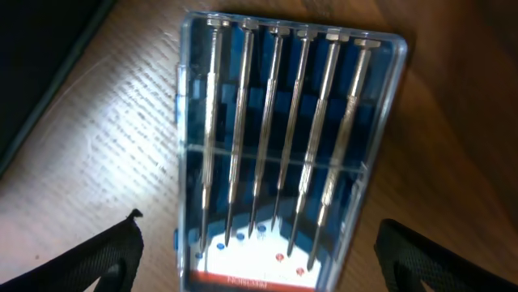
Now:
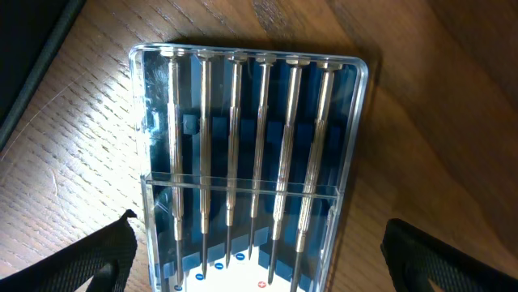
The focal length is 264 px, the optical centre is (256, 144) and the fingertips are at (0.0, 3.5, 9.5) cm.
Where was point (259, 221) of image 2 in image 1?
[284, 193]
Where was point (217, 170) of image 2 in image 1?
[249, 139]
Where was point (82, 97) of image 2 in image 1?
[124, 65]
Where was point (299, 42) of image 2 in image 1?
[337, 21]
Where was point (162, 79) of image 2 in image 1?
[205, 49]
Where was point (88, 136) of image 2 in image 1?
[126, 103]
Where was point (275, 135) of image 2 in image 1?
[308, 108]
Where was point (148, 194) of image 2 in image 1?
[181, 160]
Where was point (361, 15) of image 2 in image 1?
out of view
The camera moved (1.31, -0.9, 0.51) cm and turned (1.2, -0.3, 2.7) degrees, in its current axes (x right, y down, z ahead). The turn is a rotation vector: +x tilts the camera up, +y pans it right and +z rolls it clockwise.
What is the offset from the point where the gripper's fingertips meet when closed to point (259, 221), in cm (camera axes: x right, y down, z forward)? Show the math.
Same point in image 1: (284, 193)
Lens distortion: small
Corrected for the turn = (284, 193) rotated by (-1.2, 0.3, -2.7) degrees = (288, 197)
Parallax in x = 288 - 259 = 29 px
Pixels from centre = 288 - 256 = 32 px
Depth = (focal length · move right - pixels from centre · move ahead) / parallax = (264 · 1.31 - 32 · 0.51) / 29 = (345.84 - 16.32) / 29 = 329.52 / 29 = 11.4 cm
Right of the camera = (x - centre x) · depth / focal length = (259 - 256) · 11.4 / 264 = 0.1 cm
Down from the camera = (y - centre y) · depth / focal length = (221 - 144) · 11.4 / 264 = 3.3 cm
Offset = (right, down, depth) - fingertips = (0.1, 3.3, 11.4) - (0.0, 3.5, 9.5) = (0.1, -0.2, 1.9) cm
If I closed now, would that point be between the fingertips? no
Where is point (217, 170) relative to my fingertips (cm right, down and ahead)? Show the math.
Same point in image 1: (249, 139)
Lens distortion: small
Corrected for the turn = (249, 139) rotated by (-1.2, 0.3, -2.7) degrees = (250, 145)
Parallax in x = 250 - 217 = 33 px
Pixels from centre = 250 - 256 = -6 px
Depth = (focal length · move right - pixels from centre · move ahead) / parallax = (264 · 1.31 - (-6) · 0.51) / 33 = (345.84 - (-3.06)) / 33 = 348.9 / 33 = 10.6 cm
Right of the camera = (x - centre x) · depth / focal length = (217 - 256) · 10.6 / 264 = -1.6 cm
Down from the camera = (y - centre y) · depth / focal length = (170 - 144) · 10.6 / 264 = 1.0 cm
Offset = (right, down, depth) - fingertips = (-1.6, 1.0, 10.6) - (0.0, 3.5, 9.5) = (-1.6, -2.5, 1.1) cm
If I closed now, would that point be between the fingertips? no
